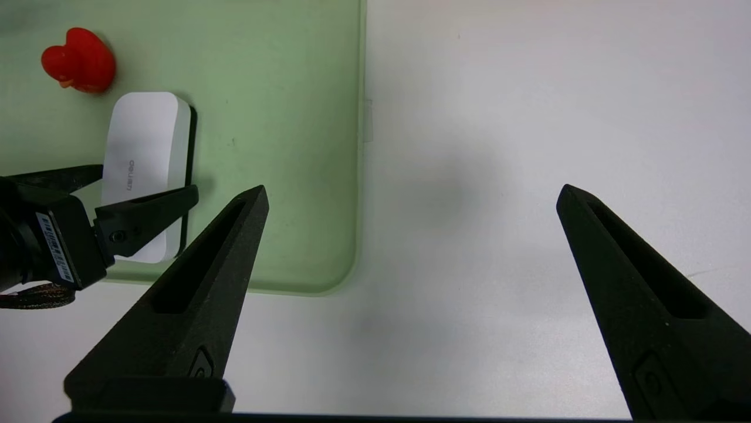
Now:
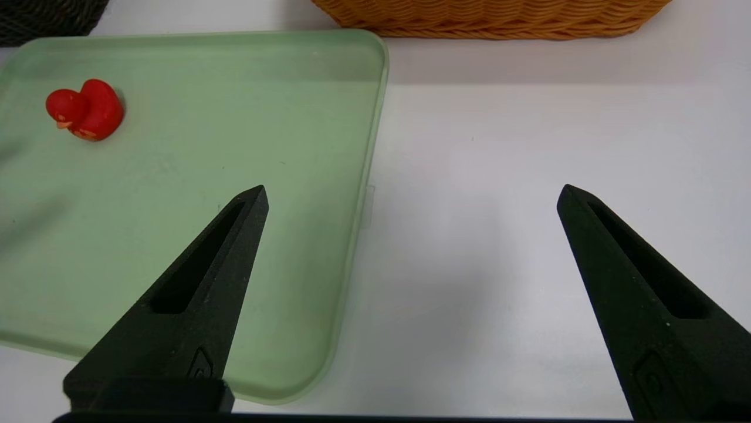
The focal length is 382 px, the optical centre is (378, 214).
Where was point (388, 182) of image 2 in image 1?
[383, 94]
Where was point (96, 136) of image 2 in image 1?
[98, 89]
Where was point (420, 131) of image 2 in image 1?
[408, 37]
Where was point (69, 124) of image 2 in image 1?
[71, 82]
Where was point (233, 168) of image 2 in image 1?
[236, 101]
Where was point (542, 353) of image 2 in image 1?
[531, 230]
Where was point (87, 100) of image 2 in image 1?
[78, 53]
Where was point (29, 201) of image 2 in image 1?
[61, 159]
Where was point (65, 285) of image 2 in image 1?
hidden
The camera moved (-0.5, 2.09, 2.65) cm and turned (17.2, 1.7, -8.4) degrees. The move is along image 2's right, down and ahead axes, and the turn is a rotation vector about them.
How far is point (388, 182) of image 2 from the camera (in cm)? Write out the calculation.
Match in image 1: (383, 94)
Lens distortion: small
Without the rotation = (383, 94) rotated by (-17.2, -1.7, 8.4) degrees = (380, 213)
Shift in y = 213 − 182 = 31 px
Pixels from centre = 213 − 214 = -1 px
Depth = (focal length × move down − pixels from centre × move ahead) / shift = (382 × 2.09 − (-1) × 2.65) / 31 = (798.38 − (-2.65)) / 31 = 801.03 / 31 = 25.8 cm
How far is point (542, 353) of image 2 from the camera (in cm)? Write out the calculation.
Match in image 1: (531, 230)
Lens distortion: small
Without the rotation = (531, 230) rotated by (-17.2, -1.7, 8.4) degrees = (515, 372)
Shift in x = 515 − 542 = -27 px
Pixels from centre = 515 − 378 = 137 px
Depth = (focal length × move right − pixels from centre × move ahead) / shift = (382 × (-0.5) − 137 × 2.65) / (-27) = (-191 − 363.05) / (-27) = -554.05 / (-27) = 20.5 cm
